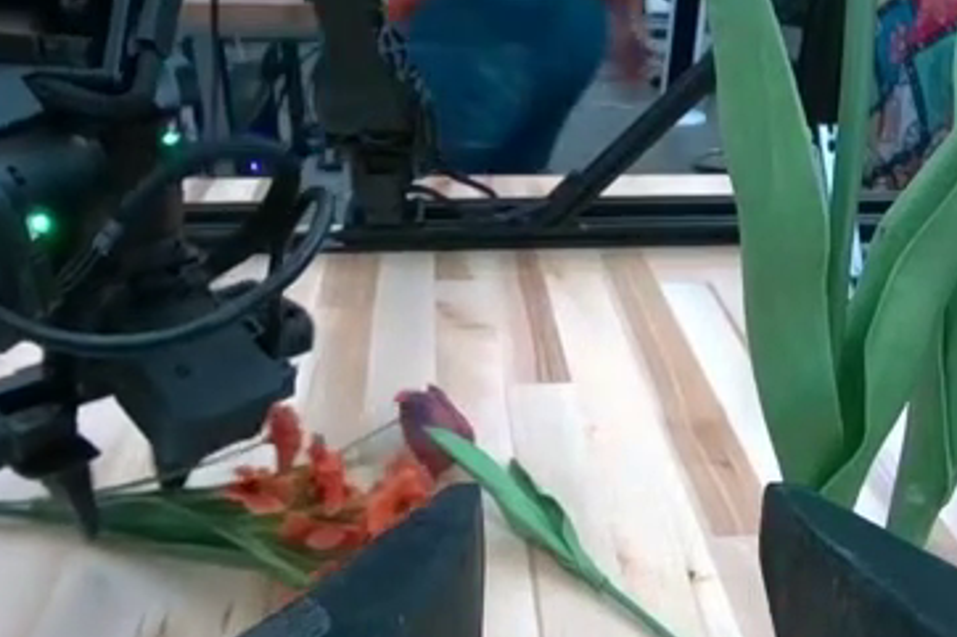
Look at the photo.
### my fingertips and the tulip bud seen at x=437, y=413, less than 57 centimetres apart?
yes

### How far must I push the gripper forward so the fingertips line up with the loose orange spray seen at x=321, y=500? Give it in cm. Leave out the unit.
26

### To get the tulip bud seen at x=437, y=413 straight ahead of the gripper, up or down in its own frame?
down

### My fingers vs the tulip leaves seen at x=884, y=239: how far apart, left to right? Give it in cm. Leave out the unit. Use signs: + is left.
-4

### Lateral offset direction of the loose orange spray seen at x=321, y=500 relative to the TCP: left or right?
left

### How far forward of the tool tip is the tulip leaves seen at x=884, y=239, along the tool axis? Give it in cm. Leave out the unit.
4

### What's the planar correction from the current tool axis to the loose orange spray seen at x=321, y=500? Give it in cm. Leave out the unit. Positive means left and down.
11, 13

